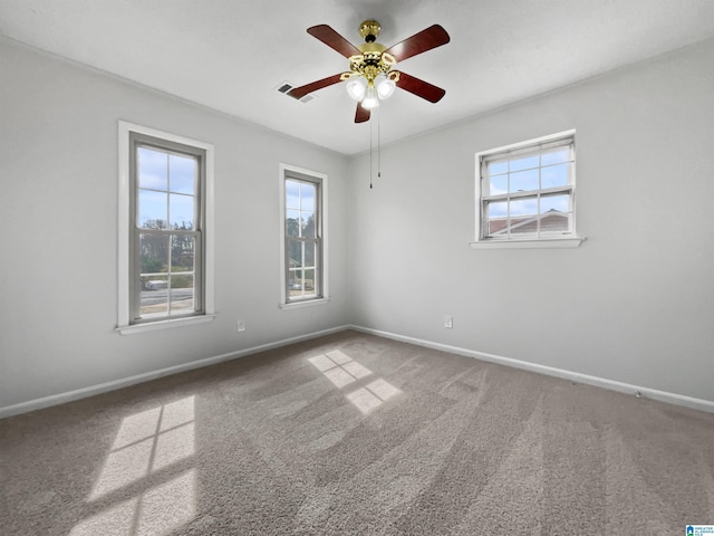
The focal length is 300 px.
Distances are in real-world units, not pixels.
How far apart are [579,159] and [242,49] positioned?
2.99 metres

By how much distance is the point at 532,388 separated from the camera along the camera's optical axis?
267 centimetres

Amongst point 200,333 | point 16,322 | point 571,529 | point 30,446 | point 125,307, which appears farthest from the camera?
point 200,333

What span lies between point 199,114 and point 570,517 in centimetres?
416

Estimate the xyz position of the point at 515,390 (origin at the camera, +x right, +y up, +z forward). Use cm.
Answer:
(137, -105, 262)

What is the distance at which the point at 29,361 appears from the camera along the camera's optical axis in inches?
89.8

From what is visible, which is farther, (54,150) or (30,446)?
(54,150)

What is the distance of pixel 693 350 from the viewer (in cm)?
230

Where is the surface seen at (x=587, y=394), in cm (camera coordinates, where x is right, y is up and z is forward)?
(192, -105, 253)

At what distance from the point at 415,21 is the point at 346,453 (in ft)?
9.14

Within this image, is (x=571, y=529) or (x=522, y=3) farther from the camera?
(x=522, y=3)

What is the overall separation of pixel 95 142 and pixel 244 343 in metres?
2.35

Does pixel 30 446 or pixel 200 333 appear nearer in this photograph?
pixel 30 446

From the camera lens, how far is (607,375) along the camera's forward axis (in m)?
2.65

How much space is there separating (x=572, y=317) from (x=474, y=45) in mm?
2452

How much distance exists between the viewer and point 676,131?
2.33m

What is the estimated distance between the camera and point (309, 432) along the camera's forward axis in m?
2.03

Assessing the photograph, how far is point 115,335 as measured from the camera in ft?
8.72

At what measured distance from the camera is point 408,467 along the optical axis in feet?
5.53

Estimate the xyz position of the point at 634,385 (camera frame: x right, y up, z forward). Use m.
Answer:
(2.31, -0.98, 2.53)

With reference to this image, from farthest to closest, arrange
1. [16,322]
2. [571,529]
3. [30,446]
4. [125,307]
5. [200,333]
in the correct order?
[200,333]
[125,307]
[16,322]
[30,446]
[571,529]

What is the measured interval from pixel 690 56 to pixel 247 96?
3.63 metres

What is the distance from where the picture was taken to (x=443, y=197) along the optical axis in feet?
12.0
